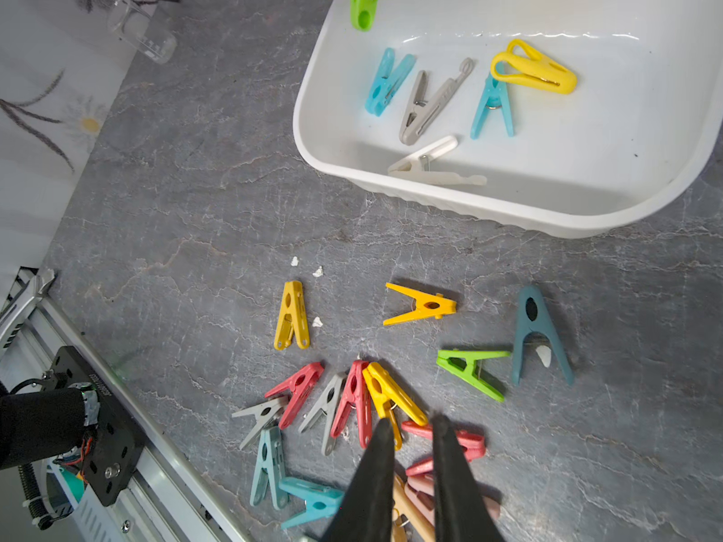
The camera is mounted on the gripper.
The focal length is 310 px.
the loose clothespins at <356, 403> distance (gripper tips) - 14.1 centimetres.
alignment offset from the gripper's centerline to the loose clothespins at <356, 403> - Left by 3.7 centimetres; down by 9.8 centimetres.
